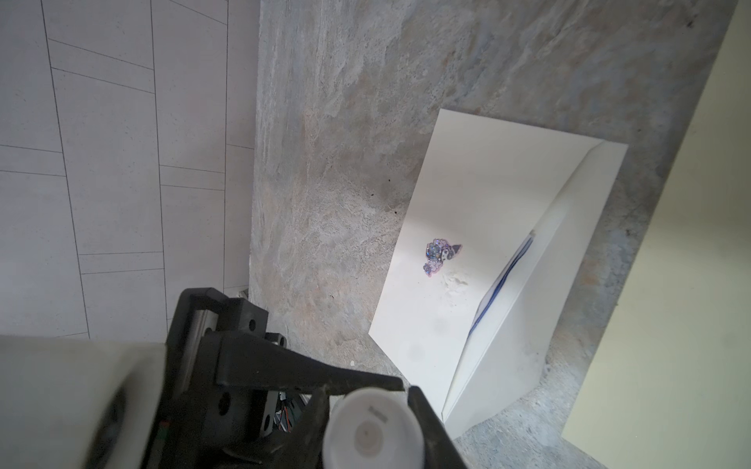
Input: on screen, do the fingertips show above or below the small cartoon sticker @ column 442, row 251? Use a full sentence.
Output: In the image, the fingertips are below the small cartoon sticker @ column 442, row 251.
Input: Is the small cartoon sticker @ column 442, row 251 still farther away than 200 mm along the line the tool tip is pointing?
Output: no
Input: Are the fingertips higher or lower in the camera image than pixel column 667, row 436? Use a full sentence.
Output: The fingertips are higher in the camera image.
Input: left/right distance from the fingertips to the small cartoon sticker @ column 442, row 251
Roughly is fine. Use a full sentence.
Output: With respect to the gripper tips, the lateral displacement of the small cartoon sticker @ column 442, row 251 is 69 mm right.
